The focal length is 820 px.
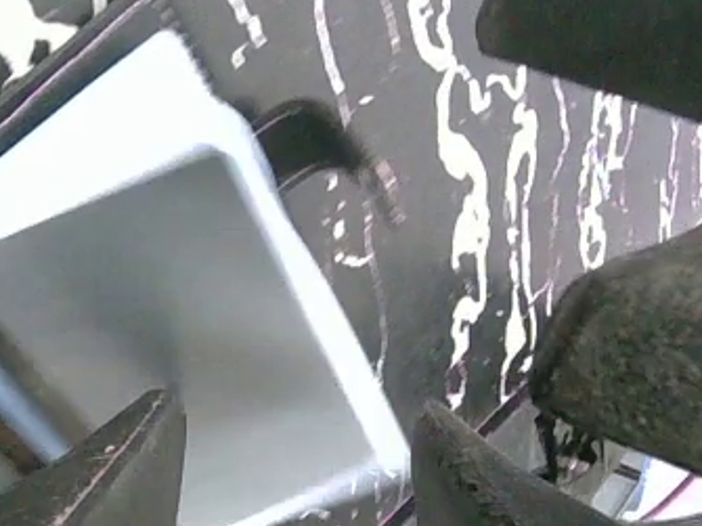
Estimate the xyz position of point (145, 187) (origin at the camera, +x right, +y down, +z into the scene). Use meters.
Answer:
(-0.040, -0.015, 0.160)

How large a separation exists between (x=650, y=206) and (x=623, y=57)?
1.035 ft

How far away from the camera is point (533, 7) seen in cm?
12.8

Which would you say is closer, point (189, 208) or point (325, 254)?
point (189, 208)

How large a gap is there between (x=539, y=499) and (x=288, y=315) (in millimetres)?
107

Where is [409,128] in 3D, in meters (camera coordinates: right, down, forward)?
(0.017, -0.039, 0.247)

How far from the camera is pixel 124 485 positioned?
0.334 feet

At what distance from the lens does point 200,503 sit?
0.596 feet

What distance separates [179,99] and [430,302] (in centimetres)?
13.1

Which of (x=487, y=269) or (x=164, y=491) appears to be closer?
(x=164, y=491)

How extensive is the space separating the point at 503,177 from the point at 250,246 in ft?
0.463

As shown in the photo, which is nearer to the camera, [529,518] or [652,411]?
[652,411]

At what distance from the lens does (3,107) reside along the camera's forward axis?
0.143m

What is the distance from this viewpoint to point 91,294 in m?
0.152

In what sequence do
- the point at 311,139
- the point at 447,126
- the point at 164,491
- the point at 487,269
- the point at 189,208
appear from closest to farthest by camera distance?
the point at 164,491 → the point at 189,208 → the point at 311,139 → the point at 447,126 → the point at 487,269

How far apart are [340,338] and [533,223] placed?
0.393 feet

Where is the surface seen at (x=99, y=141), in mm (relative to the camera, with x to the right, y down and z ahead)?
(-46, -22, 151)

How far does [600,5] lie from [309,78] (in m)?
0.096

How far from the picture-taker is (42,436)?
0.480 ft

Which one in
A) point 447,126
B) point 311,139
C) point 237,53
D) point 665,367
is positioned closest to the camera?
point 665,367

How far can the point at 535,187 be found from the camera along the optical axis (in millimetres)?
320

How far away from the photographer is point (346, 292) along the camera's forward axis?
0.767ft

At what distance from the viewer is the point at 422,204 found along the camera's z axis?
0.848ft
